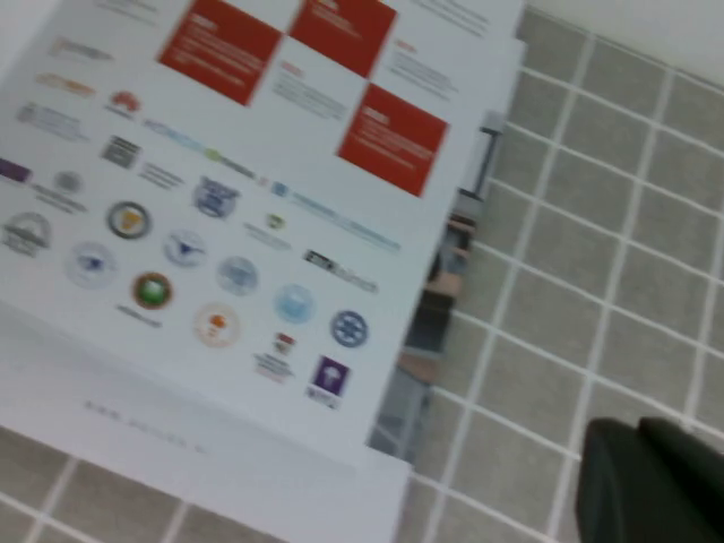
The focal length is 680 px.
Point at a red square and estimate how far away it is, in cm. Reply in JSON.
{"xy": [393, 140], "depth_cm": 35.6}
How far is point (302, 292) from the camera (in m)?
0.316
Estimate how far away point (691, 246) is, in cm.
37.8
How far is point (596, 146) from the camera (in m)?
0.393
